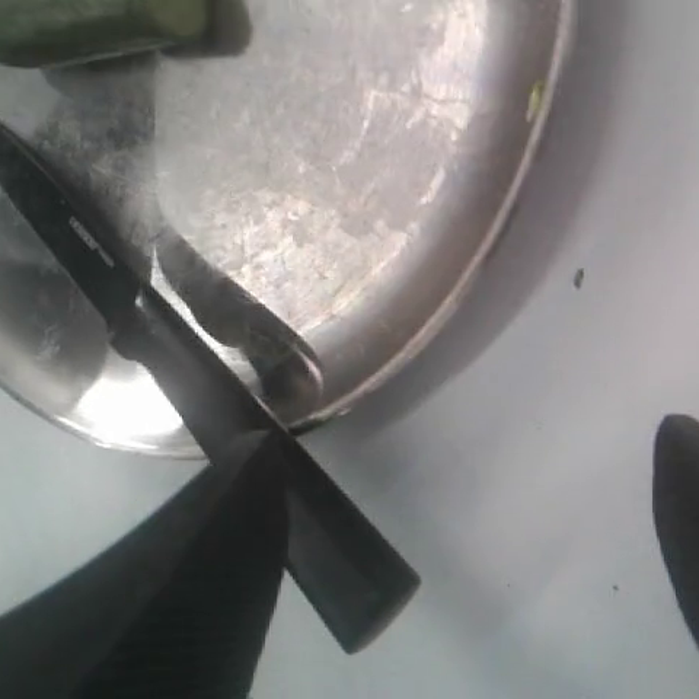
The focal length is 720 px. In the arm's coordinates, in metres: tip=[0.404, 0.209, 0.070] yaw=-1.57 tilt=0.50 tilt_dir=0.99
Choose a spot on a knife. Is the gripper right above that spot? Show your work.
Knife: pixel (353, 575)
Where the gripper would land: (555, 436)
Gap right in the picture ≈ -0.034 m
Gap up in the picture ≈ -0.027 m
Picture right, in the arm's axes = (cos(yaw), sin(yaw)) = (cos(-1.57), sin(-1.57)) = (0.001, -1.000)
Picture up, in the arm's axes = (-sin(yaw), cos(yaw)) = (1.000, 0.001)
Move = gap right * picture right + gap up * picture up = -0.034 * (0.001, -1.000) + (-0.027) * (1.000, 0.001) = (-0.027, 0.034) m
Goal = tip + move = (0.404, 0.209) + (-0.027, 0.034) = (0.377, 0.243) m
Distance to move = sqrt((-0.027)^2 + 0.034^2) = 0.043 m
Lined up (within 0.02 m)? 0.043 >= 0.02, so no
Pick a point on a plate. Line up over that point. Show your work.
Plate: pixel (310, 178)
Where the gripper would land: (555, 436)
Gap right in the picture ≈ -0.070 m
Gap up in the picture ≈ 0.063 m
Picture right, in the arm's axes = (cos(yaw), sin(yaw)) = (cos(-1.57), sin(-1.57)) = (0.001, -1.000)
Picture up, in the arm's axes = (-sin(yaw), cos(yaw)) = (1.000, 0.001)
Move = gap right * picture right + gap up * picture up = -0.070 * (0.001, -1.000) + 0.063 * (1.000, 0.001) = (0.063, 0.070) m
Goal = tip + move = (0.404, 0.209) + (0.063, 0.070) = (0.467, 0.279) m
Distance to move = sqrt(0.063^2 + 0.070^2) = 0.094 m
Lined up before the move (within 0.02 m)? 0.094 >= 0.02, so no
